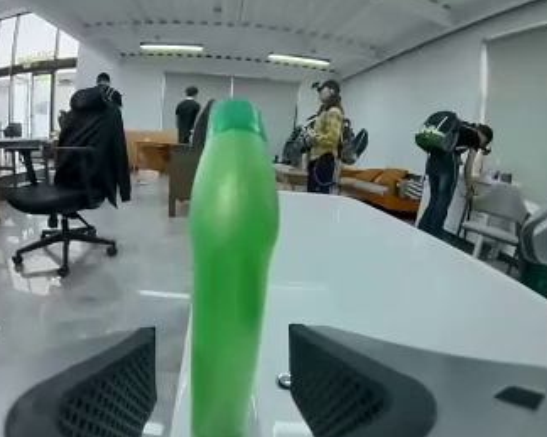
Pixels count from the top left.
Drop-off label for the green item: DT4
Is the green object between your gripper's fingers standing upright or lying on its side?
It is standing upright.
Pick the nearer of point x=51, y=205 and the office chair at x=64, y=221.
Point x=51, y=205 sits closer.
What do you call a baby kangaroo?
A joey.
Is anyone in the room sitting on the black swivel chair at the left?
No, nobody is sitting on that chair.
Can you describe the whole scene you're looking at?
I'm in a bright room with white walls, a shiny grey floor and strip lights on the ceiling. A green, bottle-like object is right in front of me by a white tabletop, between my two dark gripper fingers. Several people are standing further back, among chairs, tables and some orange-brown furniture.
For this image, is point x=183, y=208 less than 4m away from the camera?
yes
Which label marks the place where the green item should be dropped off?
The green item should be dropped off at DT4.
